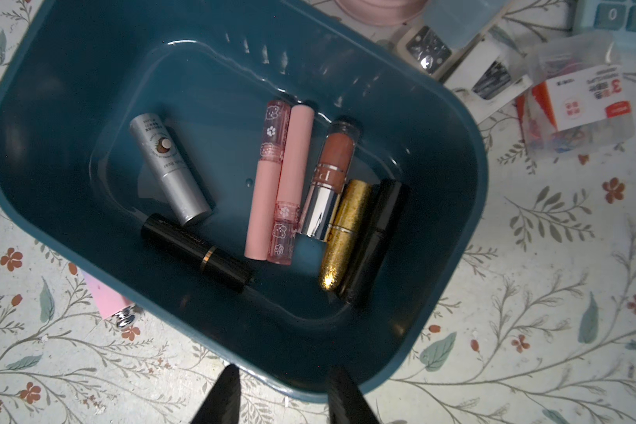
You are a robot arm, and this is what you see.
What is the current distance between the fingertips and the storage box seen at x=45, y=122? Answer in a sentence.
Distance from the claw tips to the storage box seen at x=45, y=122 is estimated at 195 millimetres.

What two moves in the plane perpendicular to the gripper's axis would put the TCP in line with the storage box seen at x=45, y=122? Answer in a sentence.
It's 148 millimetres to the left and 71 millimetres up in the gripper's frame.

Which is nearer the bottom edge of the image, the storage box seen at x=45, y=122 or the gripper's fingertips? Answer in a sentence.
The gripper's fingertips are closer to the bottom edge than the storage box seen at x=45, y=122.

